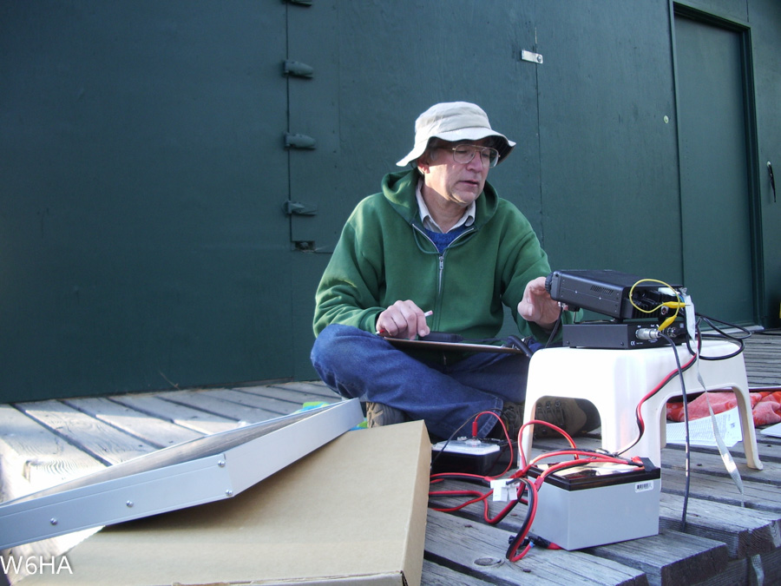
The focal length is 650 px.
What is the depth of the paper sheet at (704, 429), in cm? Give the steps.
Opposite edges: (666, 442), (740, 425)
Physical size: about 19.2 cm
Apparent size = sqrt((740 - 666)^2 + (442 - 425)^2) = 76 px
Depth = focal length * physical size / apparent size = 650 * 19.2 / 76 = 164.2 cm
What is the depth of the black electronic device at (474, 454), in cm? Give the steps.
Opposite edges: (431, 454), (509, 458)
Physical size: about 15.9 cm
Apparent size = sqrt((509 - 431)^2 + (458 - 454)^2) = 78 px
Depth = focal length * physical size / apparent size = 650 * 15.9 / 78 = 132.5 cm
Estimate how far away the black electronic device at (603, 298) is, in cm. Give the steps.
Opposite edges: (545, 284), (673, 312)
Physical size: about 24.6 cm
Apparent size = sqrt((673 - 545)^2 + (312 - 284)^2) = 131 px
Depth = focal length * physical size / apparent size = 650 * 24.6 / 131 = 122.1 cm
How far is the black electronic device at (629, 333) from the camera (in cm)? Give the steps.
Opposite edges: (562, 336), (686, 333)
Physical size: about 23.2 cm
Apparent size = sqrt((686 - 562)^2 + (336 - 333)^2) = 124 px
Depth = focal length * physical size / apparent size = 650 * 23.2 / 124 = 121.6 cm
